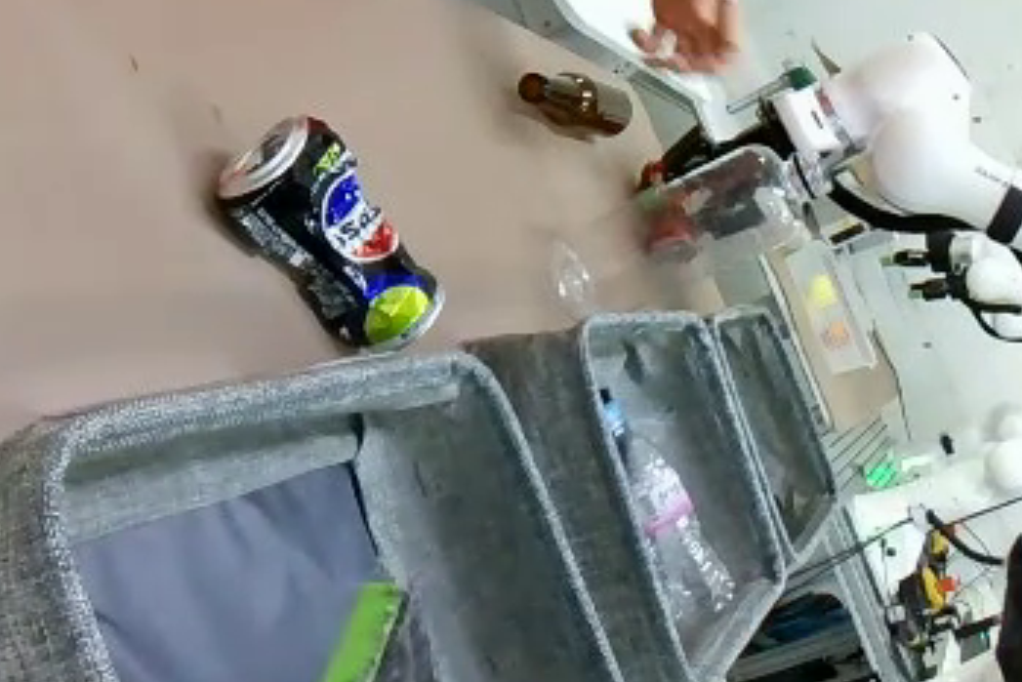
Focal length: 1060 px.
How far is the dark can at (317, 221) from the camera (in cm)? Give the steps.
Real size ≈ 12.8 cm
Opposite edges: (256, 149), (415, 337)
Size in pixels = √((415 - 256)² + (337 - 149)²) = 246 px
Distance from the camera = focal length · real size / size in pixels = 1060 · 12.8 / 246 = 55.2 cm
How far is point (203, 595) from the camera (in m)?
0.40
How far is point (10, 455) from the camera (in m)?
0.28
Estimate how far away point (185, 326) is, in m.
0.46
